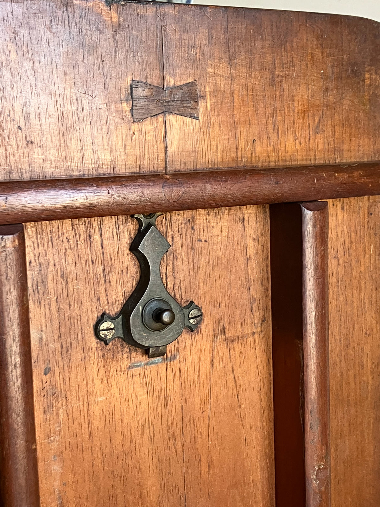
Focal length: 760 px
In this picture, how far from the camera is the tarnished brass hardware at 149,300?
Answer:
38.3 centimeters
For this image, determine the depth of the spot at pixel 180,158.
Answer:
38.3 centimeters
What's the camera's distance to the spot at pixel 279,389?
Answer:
41.8 centimeters
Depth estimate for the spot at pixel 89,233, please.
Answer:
37.4 centimeters
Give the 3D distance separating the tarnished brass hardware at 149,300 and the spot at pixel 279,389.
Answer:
9.3 centimeters
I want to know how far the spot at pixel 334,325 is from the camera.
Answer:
42.6 centimeters
